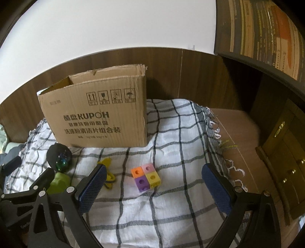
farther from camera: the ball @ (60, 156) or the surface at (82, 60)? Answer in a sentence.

It would be the surface at (82, 60).

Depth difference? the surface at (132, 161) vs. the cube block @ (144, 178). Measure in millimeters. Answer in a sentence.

The gap is 39 millimeters.

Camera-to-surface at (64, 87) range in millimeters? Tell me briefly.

About 146 millimeters from the camera.

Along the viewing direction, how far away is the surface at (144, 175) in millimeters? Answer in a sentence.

That's 185 millimeters.

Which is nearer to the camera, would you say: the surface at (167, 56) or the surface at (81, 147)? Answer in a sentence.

The nearer one is the surface at (81, 147).

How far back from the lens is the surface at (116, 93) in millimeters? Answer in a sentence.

That's 166 millimeters.

